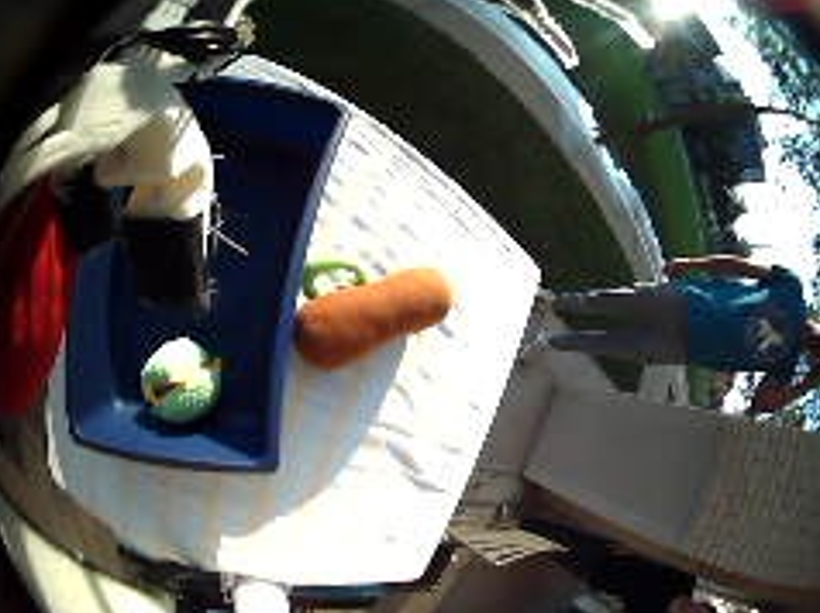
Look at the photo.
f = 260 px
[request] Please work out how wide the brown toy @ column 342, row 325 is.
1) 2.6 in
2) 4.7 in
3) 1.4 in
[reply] 1
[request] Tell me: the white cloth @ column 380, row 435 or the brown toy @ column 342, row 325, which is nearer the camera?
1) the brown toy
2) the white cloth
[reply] 1
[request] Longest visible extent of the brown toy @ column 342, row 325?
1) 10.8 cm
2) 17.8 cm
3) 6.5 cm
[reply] 2
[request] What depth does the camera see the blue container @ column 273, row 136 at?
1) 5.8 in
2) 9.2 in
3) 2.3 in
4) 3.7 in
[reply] 2
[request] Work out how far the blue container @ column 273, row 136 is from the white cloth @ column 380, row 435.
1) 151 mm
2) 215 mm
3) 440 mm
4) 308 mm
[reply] 3
